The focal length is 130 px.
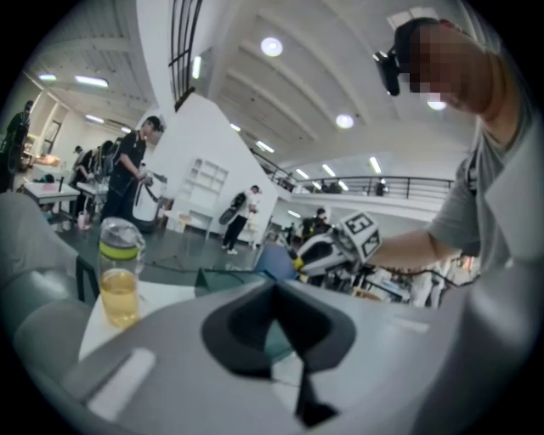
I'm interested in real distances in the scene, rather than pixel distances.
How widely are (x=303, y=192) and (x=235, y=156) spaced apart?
443.7 centimetres

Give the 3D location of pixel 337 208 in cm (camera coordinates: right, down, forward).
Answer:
(250.5, -33.1, 473.7)

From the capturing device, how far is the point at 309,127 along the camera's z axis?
556.6cm

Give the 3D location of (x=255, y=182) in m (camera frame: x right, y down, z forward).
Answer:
(-0.562, -1.089, 3.906)

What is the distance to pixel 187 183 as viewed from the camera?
9.249ft

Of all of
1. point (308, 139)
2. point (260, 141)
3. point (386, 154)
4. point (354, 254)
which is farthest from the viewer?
point (260, 141)

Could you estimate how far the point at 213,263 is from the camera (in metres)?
1.945

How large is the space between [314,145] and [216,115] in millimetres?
5202

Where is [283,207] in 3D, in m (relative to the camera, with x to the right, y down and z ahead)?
(0.580, -0.532, 7.320)

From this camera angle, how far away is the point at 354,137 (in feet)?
14.578

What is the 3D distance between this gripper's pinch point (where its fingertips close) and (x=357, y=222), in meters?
0.236

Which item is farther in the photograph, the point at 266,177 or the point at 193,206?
the point at 266,177

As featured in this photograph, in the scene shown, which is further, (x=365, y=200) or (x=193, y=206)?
(x=365, y=200)

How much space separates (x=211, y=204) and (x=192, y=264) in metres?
1.953

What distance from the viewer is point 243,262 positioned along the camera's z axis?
2.562 metres

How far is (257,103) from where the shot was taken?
15.898ft

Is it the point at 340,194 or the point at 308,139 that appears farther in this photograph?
the point at 308,139

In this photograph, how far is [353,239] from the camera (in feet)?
0.771

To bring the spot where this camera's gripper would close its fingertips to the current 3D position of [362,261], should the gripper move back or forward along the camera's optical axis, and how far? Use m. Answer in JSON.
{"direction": "forward", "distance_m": 0.120}

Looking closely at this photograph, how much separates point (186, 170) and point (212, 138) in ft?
3.636

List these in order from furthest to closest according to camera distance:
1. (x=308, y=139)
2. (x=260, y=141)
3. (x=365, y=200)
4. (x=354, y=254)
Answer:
(x=260, y=141) → (x=308, y=139) → (x=365, y=200) → (x=354, y=254)

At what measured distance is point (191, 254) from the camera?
1.903 m

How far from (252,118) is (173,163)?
17.664 feet

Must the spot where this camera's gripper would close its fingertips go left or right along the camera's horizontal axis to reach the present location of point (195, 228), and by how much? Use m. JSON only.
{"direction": "left", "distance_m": 2.121}

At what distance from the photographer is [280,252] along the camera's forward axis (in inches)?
43.07

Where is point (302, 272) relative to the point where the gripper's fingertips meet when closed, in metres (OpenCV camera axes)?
(0.054, 0.066, 0.149)

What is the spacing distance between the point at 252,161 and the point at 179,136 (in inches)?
85.04
